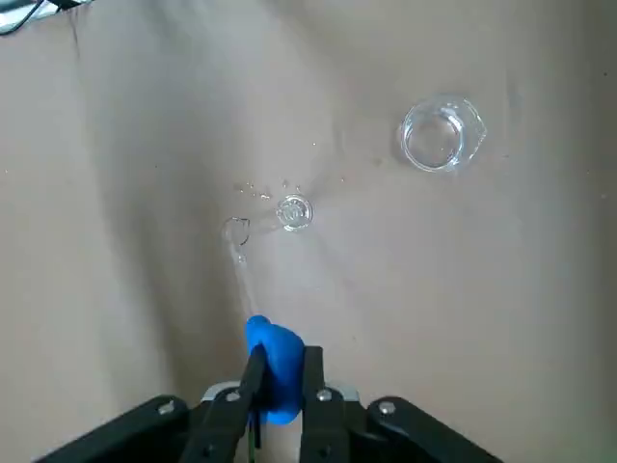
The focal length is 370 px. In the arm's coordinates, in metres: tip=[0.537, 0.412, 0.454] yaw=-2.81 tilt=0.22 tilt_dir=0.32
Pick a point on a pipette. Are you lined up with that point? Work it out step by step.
Pipette: pixel (272, 352)
Going straight down, the gripper lands at: (289, 363)
Gap right in the image ≈ -0.002 m
Gap up in the image ≈ 0.011 m
Image right, in the arm's axes = (cos(yaw), sin(yaw)) = (cos(-2.81), sin(-2.81)) = (-0.946, -0.326)
Image up, in the arm's axes = (-sin(yaw), cos(yaw)) = (0.326, -0.946)
Move = gap right × image right + gap up × image up = -0.002 × (-0.946, -0.326) + 0.011 × (0.326, -0.946) = (0.005, -0.010) m
Target = tip + move = (0.537, 0.412) + (0.005, -0.010) = (0.542, 0.402) m
Distance to move = √(0.005² + (-0.010)²) = 0.011 m
Lined up (within 0.02 m)? 0.011 < 0.02, so yes
